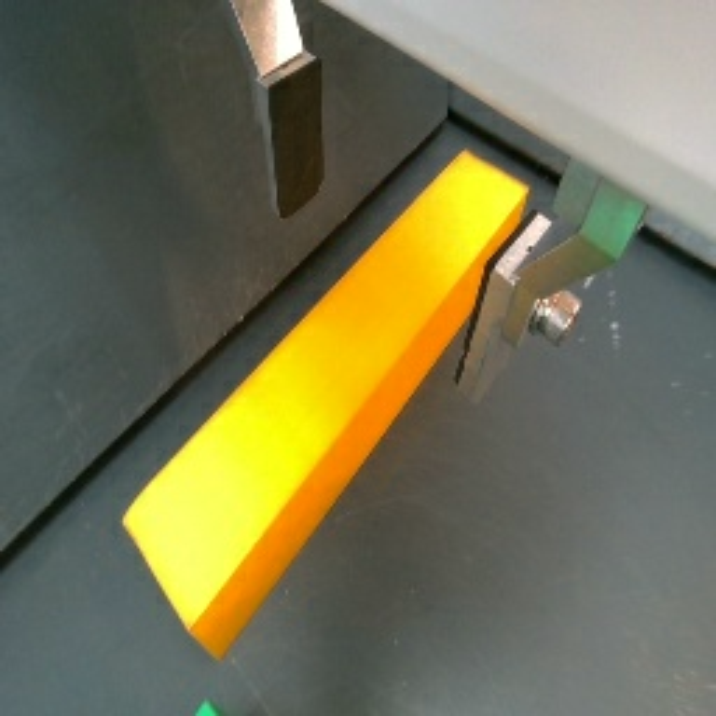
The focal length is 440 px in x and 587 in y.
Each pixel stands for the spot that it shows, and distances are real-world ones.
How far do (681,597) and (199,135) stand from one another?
240 mm

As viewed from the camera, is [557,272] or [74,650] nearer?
[557,272]

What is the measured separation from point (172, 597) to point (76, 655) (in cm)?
5.7

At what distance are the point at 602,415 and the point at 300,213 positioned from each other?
16.1 centimetres

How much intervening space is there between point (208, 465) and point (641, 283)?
0.751 ft

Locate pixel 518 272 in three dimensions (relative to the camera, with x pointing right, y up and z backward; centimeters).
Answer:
(4.2, 1.6, -10.9)

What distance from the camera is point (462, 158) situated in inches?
8.72

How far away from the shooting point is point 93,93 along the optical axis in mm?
169

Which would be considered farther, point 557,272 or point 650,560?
point 650,560

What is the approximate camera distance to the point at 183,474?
5.58 inches

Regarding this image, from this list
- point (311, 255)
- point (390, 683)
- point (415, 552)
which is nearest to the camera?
point (390, 683)

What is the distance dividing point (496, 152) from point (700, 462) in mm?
174

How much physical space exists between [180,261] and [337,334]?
7.7 centimetres

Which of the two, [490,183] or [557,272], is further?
[490,183]

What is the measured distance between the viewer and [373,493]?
17.8 cm

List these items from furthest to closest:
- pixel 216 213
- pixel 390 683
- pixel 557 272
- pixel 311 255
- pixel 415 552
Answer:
pixel 311 255 > pixel 216 213 > pixel 415 552 > pixel 390 683 > pixel 557 272

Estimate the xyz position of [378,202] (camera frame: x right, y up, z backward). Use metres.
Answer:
(0.018, 0.071, -0.261)

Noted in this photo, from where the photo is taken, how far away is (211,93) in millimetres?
198

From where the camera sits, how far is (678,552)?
6.61 inches

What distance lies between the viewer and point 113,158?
0.577 feet

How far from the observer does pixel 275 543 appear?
0.14 meters

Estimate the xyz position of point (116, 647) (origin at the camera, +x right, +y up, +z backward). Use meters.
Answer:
(-0.082, -0.075, -0.152)

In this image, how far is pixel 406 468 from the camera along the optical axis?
0.18m
